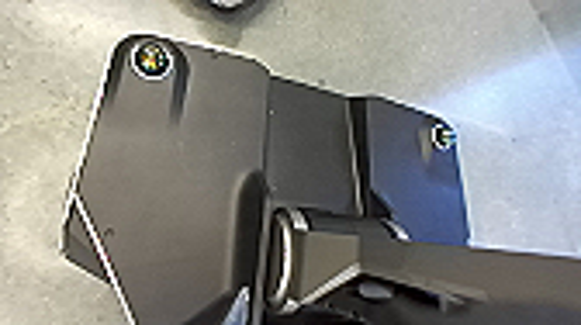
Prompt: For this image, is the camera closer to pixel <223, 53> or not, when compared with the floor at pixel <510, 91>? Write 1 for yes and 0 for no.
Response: 1

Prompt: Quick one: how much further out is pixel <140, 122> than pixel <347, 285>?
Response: 10.1 cm

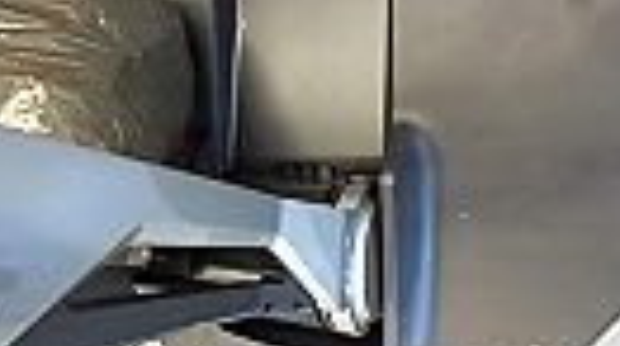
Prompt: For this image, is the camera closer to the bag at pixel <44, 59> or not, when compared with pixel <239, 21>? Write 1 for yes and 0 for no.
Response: 1

